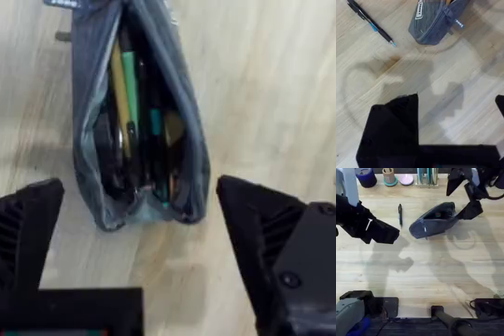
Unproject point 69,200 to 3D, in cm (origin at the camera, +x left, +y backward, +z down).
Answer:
(9.5, -32.3, 3.2)

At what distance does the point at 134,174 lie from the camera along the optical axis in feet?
0.983

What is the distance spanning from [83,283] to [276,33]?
315 mm

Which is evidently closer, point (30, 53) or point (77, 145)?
point (77, 145)

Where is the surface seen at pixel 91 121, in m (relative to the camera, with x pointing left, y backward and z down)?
(0.054, -0.236, -0.033)

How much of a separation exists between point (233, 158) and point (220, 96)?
6.4 centimetres

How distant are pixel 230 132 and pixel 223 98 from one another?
0.114 ft

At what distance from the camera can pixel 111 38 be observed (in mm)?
227

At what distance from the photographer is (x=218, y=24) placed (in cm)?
33.1

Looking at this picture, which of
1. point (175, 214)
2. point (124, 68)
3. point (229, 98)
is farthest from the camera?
point (229, 98)

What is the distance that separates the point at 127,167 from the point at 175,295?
0.524 feet

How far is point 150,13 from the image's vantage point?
22.3 centimetres

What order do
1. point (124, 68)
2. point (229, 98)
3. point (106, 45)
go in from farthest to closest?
point (229, 98), point (124, 68), point (106, 45)

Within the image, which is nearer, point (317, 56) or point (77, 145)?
point (77, 145)

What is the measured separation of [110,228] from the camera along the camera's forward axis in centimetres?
27.3

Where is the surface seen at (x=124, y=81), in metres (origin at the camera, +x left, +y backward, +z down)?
(0.037, -0.284, -0.073)

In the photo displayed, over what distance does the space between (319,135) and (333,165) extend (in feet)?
0.129

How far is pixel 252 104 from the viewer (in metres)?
0.354

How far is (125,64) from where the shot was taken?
0.280 metres

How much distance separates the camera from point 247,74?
34.7cm

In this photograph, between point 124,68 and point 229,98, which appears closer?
point 124,68

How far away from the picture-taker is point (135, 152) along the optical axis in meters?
0.295

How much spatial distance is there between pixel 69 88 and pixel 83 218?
124 millimetres
